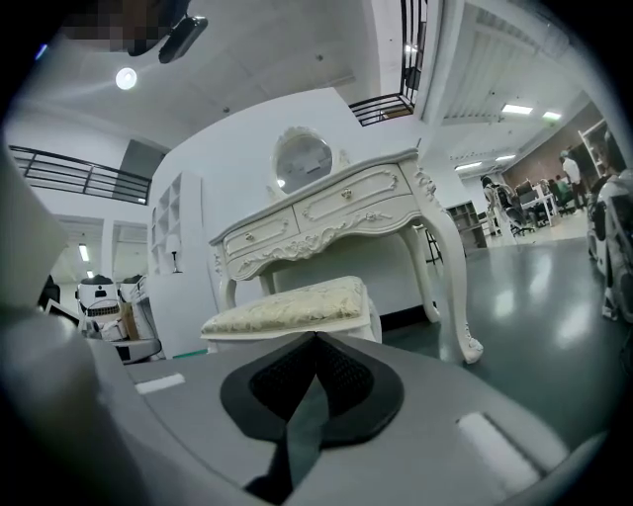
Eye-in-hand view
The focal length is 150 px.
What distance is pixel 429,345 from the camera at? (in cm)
That's 50.2 cm.

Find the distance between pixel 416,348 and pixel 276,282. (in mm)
That's roughly 898 mm.

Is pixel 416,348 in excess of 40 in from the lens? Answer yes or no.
No

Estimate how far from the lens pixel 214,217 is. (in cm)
I'd estimate 125.2 cm.

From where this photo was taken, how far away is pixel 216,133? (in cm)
134.4 cm.

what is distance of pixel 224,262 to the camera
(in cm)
Its depth is about 64.3 cm.

